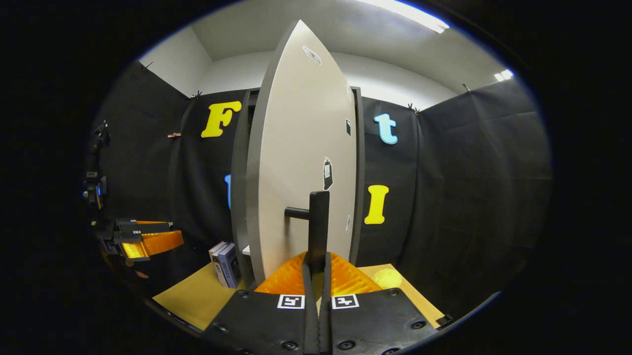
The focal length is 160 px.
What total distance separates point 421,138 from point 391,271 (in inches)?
39.91

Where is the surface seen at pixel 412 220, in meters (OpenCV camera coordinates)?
(0.657, 0.307, 0.934)

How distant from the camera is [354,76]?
1001 mm

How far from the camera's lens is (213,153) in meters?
0.821

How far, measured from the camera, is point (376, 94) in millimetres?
996

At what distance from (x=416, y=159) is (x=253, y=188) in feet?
3.766

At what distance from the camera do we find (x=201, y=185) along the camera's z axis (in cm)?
79.8

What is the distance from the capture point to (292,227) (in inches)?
5.72

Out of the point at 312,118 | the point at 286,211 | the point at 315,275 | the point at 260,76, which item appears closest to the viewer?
the point at 315,275

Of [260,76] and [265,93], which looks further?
[260,76]

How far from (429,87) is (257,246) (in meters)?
1.939

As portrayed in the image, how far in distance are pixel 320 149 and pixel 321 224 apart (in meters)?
0.115

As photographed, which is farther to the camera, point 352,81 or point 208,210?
point 352,81

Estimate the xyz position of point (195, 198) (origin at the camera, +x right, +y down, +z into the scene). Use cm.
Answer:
(-77.5, 12.8, 78.4)

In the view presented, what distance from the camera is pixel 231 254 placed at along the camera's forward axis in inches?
21.15

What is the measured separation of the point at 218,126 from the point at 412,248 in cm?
159.6

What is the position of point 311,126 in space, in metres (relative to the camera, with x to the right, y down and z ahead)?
(-0.007, -0.073, 0.177)

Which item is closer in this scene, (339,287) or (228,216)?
(339,287)

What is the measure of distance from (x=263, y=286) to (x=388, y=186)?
3.209 ft

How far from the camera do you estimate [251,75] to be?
91.9cm

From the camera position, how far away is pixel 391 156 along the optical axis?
940 mm

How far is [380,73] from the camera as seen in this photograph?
3.369 ft

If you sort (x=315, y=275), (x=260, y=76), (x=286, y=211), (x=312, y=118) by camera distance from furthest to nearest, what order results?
(x=260, y=76) > (x=312, y=118) > (x=286, y=211) > (x=315, y=275)
